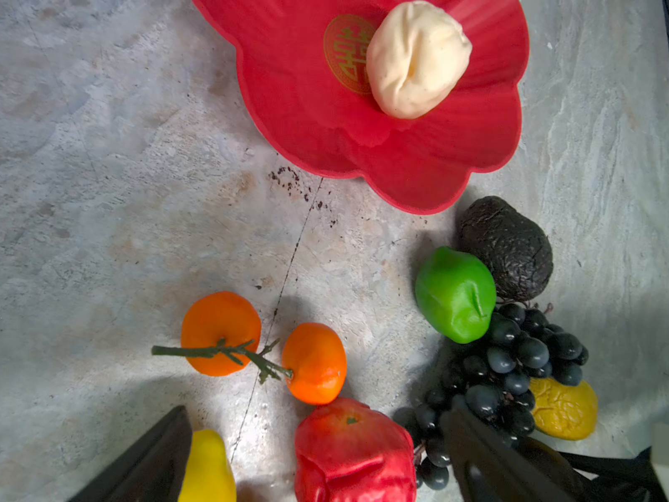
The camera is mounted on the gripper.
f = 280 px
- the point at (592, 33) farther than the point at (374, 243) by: 168 mm
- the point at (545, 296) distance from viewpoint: 305 mm
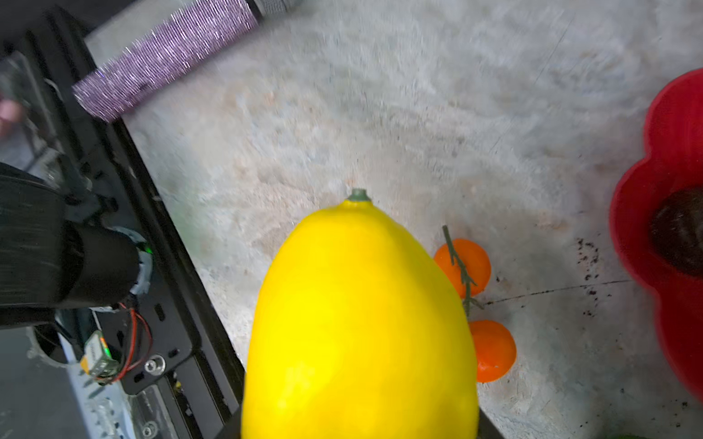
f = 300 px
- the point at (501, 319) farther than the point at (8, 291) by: 74 mm
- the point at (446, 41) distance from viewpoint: 293 mm
